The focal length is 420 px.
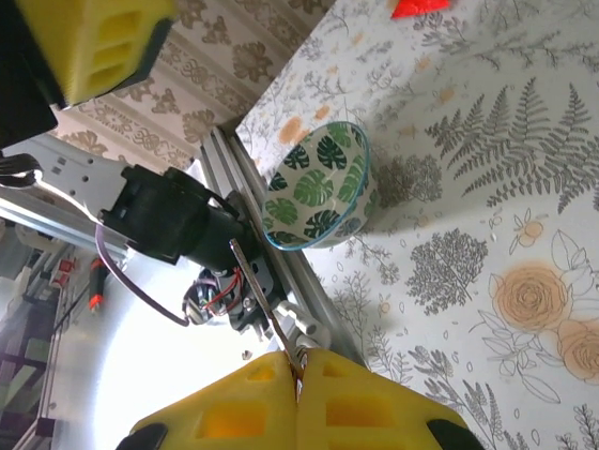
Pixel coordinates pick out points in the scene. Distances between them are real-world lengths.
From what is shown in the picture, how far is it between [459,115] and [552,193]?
0.111 metres

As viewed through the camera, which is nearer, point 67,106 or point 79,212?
point 67,106

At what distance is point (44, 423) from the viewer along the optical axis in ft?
2.165

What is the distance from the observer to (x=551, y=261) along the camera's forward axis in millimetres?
247

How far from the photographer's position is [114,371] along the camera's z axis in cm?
60.8

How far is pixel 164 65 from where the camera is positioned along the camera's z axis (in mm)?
643

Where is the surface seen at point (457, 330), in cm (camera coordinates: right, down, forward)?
(10.1, 6.7, 27.0)

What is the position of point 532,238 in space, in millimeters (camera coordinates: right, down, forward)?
(144, 8, 260)

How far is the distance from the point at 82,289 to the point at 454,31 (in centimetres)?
84.0

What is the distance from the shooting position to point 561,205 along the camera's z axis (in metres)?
0.256

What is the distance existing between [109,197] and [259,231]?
168mm

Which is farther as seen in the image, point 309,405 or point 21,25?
point 21,25

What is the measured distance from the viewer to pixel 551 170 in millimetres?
269

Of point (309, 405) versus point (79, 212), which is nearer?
point (309, 405)

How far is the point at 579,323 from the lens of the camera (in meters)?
0.224

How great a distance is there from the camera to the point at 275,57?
27.42 inches

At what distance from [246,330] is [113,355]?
0.323 meters
